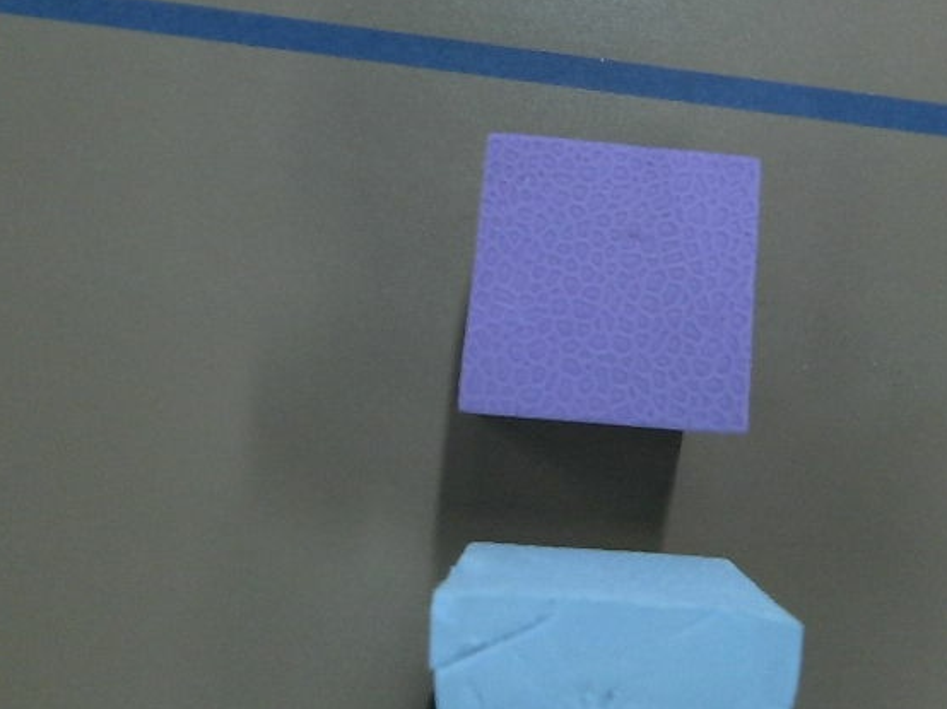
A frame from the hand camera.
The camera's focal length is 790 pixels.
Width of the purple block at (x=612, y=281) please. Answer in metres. Around 0.061 m, I'd say.
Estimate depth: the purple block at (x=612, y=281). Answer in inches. 6.6 in.
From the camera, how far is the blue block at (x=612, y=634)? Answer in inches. The depth is 5.2 in.
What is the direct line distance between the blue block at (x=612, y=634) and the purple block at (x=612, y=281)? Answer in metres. Best guess: 0.071 m.
